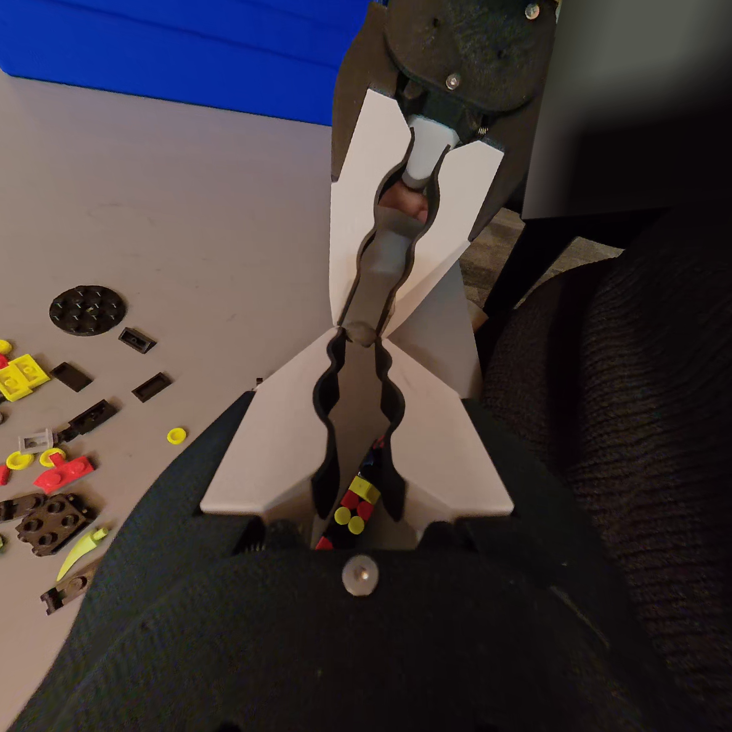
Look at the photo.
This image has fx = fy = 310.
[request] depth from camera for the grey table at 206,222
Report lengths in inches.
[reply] 8.7in
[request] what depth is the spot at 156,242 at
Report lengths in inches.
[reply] 8.0in
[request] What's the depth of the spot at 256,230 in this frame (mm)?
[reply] 231mm
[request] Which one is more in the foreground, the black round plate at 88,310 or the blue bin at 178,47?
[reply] the black round plate
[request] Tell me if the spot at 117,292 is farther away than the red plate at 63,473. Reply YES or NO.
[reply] YES
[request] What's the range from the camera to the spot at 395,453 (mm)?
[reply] 76mm
